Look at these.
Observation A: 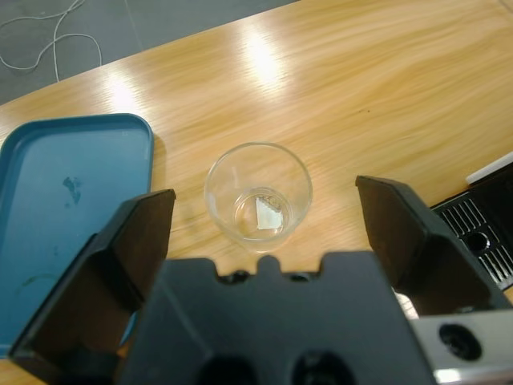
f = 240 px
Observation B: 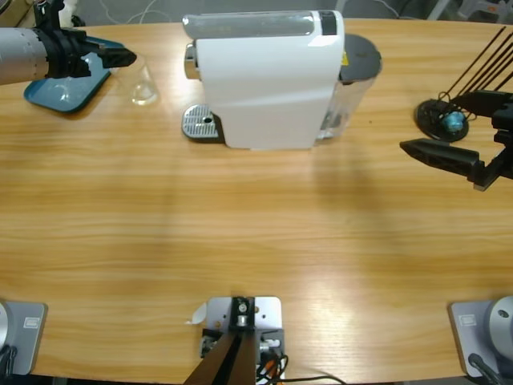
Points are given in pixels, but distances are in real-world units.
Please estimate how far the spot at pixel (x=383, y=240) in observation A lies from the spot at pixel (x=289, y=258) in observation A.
approximately 13.3 centimeters
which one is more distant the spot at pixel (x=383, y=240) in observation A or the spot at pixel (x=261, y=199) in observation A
the spot at pixel (x=261, y=199) in observation A
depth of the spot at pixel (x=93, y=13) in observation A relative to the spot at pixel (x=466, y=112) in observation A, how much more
approximately 127.3 centimeters
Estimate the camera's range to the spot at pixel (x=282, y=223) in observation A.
approximately 23.2 centimeters
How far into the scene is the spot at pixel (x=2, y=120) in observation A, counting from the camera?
approximately 27.5 centimeters
